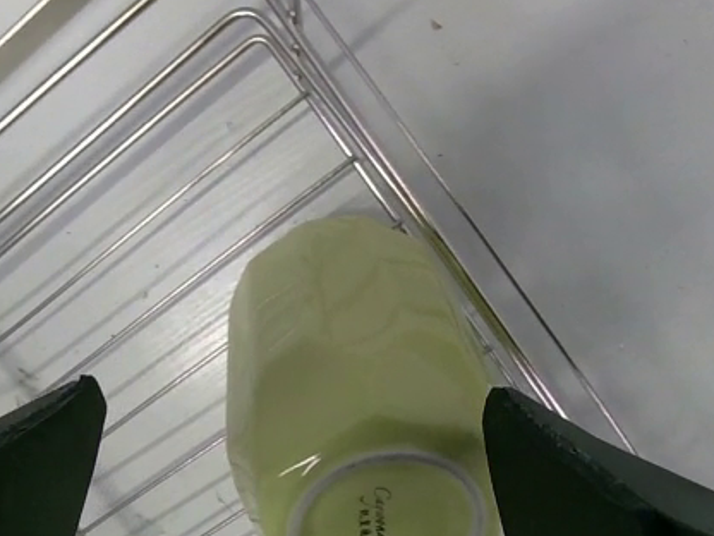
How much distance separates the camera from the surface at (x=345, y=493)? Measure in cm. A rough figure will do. 15
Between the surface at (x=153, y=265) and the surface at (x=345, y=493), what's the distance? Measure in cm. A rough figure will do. 18
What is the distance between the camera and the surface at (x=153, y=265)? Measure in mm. 295
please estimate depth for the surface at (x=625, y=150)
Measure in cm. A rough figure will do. 27
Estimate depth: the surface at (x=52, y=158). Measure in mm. 294
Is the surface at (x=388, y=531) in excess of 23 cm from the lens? no
